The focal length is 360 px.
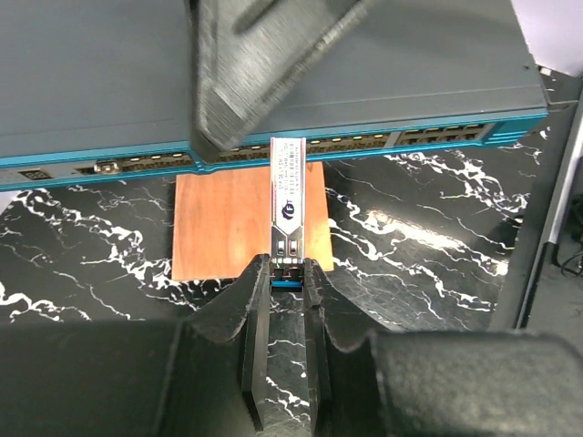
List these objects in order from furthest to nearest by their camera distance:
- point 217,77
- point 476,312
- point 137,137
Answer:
point 476,312 → point 137,137 → point 217,77

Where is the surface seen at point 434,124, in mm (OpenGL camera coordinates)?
(89, 62, -223)

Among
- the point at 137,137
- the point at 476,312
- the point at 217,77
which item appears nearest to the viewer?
the point at 217,77

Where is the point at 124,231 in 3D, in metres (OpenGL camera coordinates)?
(-0.248, -0.015, -0.520)

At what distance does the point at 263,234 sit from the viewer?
50.4 cm

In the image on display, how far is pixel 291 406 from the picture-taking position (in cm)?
44.0

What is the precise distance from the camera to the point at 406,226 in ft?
1.709

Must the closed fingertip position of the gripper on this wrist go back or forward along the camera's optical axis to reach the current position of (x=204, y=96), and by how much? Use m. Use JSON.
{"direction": "back", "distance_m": 0.034}

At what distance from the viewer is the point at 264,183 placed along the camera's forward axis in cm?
53.1

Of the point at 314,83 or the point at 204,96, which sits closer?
the point at 204,96

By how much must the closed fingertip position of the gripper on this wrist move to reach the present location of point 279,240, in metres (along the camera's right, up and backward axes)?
(-0.003, 0.012, 0.014)

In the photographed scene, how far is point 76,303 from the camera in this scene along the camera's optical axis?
1.588 feet

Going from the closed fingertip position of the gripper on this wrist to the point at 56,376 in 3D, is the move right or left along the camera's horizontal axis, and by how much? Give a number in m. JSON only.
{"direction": "left", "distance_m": 0.019}

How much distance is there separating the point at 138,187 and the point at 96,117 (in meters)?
0.339

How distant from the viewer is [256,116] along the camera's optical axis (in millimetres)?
120

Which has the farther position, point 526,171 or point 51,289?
point 526,171

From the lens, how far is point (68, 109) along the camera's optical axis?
0.226 metres

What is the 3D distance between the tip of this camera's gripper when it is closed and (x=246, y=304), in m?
0.059

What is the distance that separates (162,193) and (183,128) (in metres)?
0.345

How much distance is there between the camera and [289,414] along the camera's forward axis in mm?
436

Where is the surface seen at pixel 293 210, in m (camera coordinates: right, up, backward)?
(0.000, 0.004, -0.134)

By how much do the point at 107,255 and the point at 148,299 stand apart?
0.308 ft

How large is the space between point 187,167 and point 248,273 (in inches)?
6.25

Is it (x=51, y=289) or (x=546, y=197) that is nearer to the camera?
(x=51, y=289)

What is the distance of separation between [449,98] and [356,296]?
31.7 cm

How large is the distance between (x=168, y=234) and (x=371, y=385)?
508 millimetres

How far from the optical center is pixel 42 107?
226 mm
